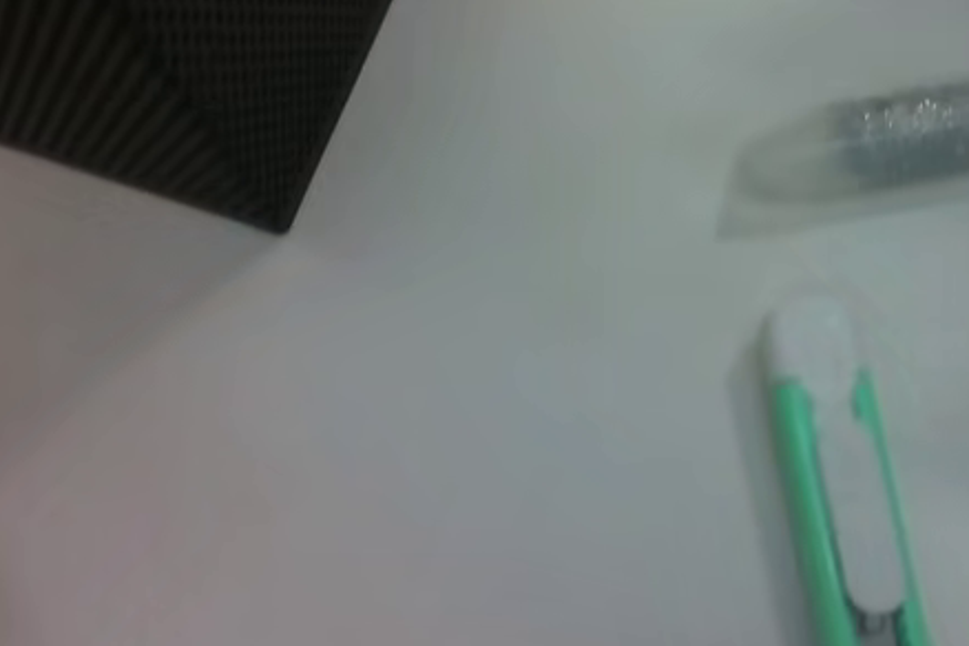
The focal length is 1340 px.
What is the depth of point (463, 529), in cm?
20.7
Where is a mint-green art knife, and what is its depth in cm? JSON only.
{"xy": [837, 476], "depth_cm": 21.0}
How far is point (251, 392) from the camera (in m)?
0.215
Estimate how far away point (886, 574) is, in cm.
20.4
